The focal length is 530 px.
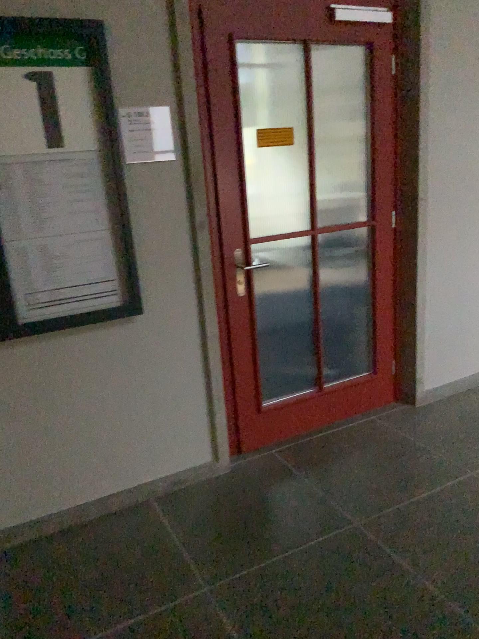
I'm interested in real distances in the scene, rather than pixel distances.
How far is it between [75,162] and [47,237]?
309mm

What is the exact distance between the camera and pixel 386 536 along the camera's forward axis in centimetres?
208

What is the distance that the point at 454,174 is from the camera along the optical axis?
9.40ft

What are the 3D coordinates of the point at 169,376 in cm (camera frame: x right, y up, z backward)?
(-32, -30, -243)

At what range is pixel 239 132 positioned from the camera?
95.5 inches

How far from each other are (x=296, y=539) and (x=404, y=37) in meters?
2.46

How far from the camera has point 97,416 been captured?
231cm

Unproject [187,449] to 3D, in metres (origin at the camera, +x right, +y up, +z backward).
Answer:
(-0.25, -0.66, -2.56)

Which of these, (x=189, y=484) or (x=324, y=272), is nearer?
(x=189, y=484)

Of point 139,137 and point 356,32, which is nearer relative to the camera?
point 139,137

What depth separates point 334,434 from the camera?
290cm

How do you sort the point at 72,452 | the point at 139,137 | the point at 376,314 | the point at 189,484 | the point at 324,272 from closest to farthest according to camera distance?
1. the point at 139,137
2. the point at 72,452
3. the point at 189,484
4. the point at 376,314
5. the point at 324,272

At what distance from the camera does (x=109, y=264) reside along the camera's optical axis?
221cm

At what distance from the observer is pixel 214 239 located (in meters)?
2.39

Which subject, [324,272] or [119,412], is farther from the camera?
[324,272]

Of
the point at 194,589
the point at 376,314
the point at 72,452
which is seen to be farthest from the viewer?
the point at 376,314

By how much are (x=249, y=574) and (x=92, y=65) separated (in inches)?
78.3

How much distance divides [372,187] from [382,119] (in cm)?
35

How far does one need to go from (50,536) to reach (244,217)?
1.65 m

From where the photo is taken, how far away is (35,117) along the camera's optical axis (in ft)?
6.41

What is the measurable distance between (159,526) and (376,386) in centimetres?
152

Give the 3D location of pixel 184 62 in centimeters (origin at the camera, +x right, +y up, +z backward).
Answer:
(-22, 103, -219)

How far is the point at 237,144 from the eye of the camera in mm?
2404
